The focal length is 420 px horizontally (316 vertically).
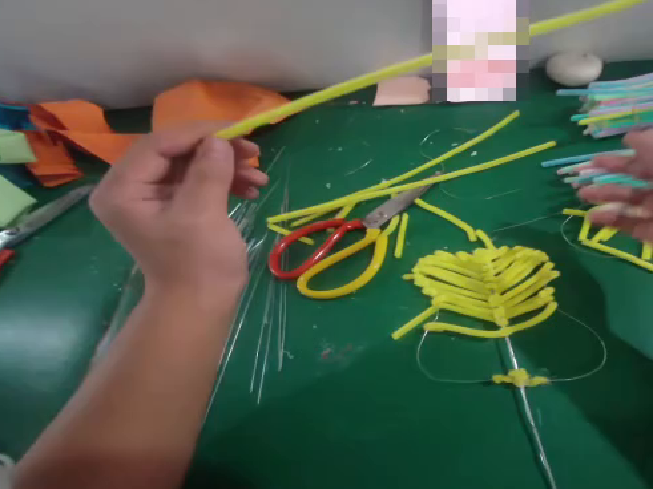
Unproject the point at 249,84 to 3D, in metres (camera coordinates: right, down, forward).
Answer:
(-0.079, -0.242, 0.566)

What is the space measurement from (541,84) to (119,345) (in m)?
0.493

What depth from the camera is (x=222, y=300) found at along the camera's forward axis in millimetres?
258

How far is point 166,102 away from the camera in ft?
1.802

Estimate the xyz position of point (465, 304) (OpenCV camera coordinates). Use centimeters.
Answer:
(10.7, 6.1, 30.0)

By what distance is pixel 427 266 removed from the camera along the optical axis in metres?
0.336

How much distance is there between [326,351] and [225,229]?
0.517 feet

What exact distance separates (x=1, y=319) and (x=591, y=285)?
0.556m

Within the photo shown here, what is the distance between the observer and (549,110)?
1.374 ft

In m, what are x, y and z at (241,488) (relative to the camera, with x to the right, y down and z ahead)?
(-0.060, 0.232, 0.289)

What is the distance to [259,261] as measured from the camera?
16.36 inches

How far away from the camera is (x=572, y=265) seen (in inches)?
11.93

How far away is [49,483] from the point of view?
0.233m

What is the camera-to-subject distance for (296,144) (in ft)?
1.666

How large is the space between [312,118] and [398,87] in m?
0.109

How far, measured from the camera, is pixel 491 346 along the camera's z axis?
0.281 m
